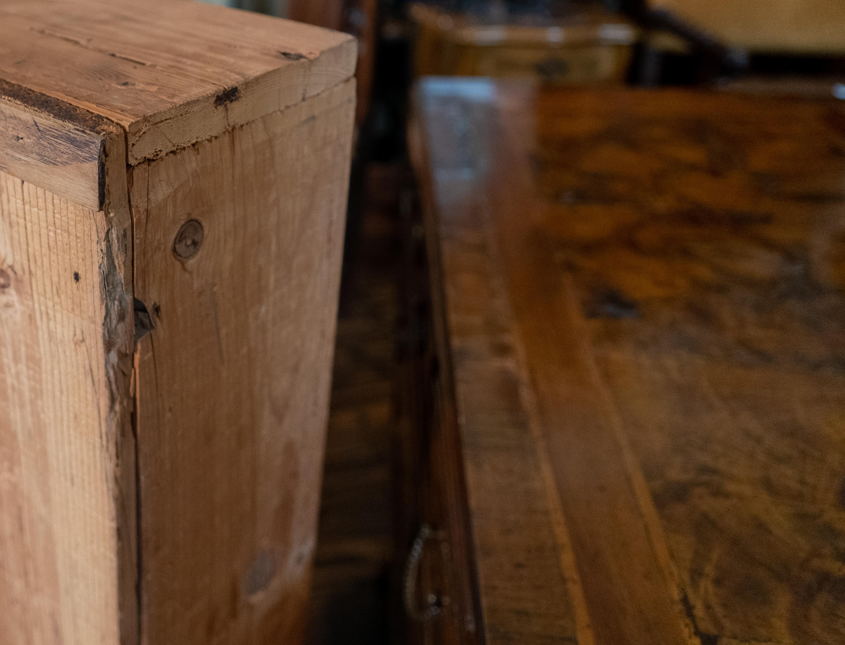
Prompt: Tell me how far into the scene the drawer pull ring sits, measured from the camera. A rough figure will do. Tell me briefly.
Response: 91cm from the camera.

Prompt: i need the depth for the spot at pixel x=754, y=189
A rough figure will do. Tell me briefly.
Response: 106cm, roughly.

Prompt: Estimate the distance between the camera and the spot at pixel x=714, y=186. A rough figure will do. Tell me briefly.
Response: Depth: 106cm.

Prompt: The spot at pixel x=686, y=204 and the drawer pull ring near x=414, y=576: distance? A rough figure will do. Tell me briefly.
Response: The distance is about 42cm.

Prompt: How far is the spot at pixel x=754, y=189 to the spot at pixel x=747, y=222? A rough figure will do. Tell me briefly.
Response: Looks like 8cm.

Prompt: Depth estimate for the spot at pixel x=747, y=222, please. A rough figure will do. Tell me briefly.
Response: 99cm or so.

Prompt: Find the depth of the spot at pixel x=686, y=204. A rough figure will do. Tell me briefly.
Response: I'd say 102cm.

